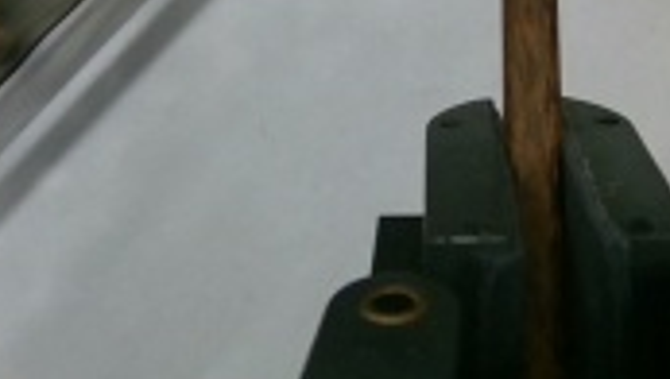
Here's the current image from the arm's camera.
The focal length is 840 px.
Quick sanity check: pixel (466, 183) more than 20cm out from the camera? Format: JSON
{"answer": false}
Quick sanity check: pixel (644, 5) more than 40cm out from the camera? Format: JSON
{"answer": false}
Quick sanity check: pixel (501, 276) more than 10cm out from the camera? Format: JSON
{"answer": false}
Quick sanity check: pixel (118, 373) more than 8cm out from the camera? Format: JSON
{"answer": true}
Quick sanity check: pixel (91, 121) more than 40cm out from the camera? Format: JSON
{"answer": false}
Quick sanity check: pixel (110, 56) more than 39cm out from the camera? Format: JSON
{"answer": false}
